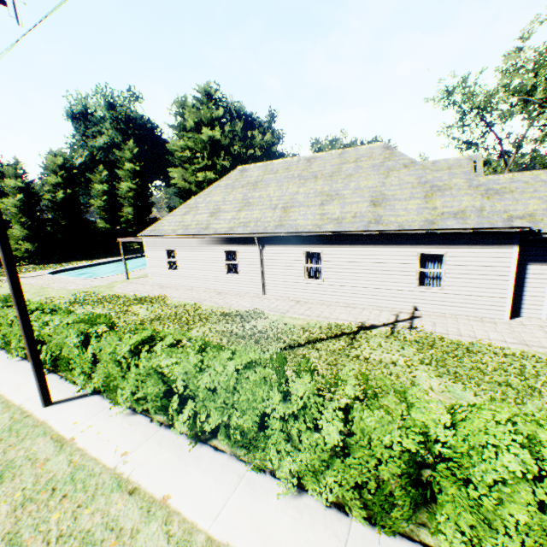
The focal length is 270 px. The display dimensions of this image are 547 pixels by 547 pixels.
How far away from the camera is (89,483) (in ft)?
15.3

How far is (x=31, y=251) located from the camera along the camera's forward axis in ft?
107

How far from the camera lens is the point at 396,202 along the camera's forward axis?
12.1 metres

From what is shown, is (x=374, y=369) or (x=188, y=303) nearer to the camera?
(x=374, y=369)

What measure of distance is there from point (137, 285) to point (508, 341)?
66.0 feet

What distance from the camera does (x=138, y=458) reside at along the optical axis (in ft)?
16.8

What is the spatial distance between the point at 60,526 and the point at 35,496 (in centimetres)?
93

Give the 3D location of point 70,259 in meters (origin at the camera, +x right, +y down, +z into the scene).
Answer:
(-27.32, -1.90, 36.81)

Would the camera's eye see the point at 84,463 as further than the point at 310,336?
No

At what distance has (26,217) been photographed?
31.8m

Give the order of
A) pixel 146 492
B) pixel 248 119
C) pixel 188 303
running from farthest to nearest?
pixel 248 119 > pixel 188 303 > pixel 146 492

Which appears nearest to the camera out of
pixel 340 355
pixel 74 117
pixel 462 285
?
pixel 340 355

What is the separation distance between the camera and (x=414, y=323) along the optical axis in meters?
10.4

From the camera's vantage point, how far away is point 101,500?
172 inches

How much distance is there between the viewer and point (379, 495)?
11.4 ft

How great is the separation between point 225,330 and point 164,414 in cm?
499

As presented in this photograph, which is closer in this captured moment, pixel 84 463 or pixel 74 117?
pixel 84 463

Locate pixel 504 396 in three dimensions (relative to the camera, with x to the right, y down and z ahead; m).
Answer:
(5.24, 2.78, 6.20)

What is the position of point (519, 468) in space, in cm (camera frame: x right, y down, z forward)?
(248, 197, 276)

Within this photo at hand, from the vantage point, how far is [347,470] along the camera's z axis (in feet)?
12.7

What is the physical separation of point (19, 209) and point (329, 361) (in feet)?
131

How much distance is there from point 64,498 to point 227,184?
57.9 feet

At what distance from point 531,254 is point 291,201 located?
1032 centimetres
